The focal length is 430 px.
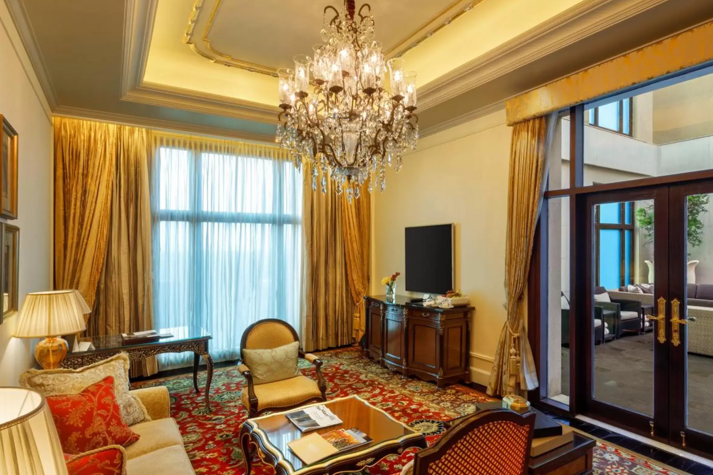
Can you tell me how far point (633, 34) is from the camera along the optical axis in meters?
3.02

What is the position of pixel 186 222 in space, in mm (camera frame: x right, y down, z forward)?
(-2152, -176, 5702)

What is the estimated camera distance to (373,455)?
2.32 metres

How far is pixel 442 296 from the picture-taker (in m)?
4.98

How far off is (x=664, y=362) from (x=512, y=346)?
51.8 inches

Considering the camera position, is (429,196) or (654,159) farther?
(429,196)

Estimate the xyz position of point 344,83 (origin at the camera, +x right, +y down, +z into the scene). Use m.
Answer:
(-0.07, -1.11, 3.19)

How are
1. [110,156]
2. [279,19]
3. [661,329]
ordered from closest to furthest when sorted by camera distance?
[661,329] → [279,19] → [110,156]

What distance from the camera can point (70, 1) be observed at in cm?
291

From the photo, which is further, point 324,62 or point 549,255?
point 549,255

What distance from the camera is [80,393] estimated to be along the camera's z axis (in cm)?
239

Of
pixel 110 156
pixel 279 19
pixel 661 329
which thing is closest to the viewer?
pixel 661 329

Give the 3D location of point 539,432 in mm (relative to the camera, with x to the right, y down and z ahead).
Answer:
(888, 947, 1950)

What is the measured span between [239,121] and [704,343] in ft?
16.9

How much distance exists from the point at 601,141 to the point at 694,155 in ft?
2.77

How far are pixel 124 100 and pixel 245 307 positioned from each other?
2.83 meters

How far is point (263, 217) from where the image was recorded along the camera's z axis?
20.2ft

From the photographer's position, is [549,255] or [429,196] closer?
[549,255]

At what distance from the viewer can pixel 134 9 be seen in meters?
3.10

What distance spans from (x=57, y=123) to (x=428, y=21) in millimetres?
4141

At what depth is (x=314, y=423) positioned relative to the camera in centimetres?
269

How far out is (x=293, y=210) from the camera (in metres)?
6.35

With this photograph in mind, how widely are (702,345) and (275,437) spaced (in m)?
3.23
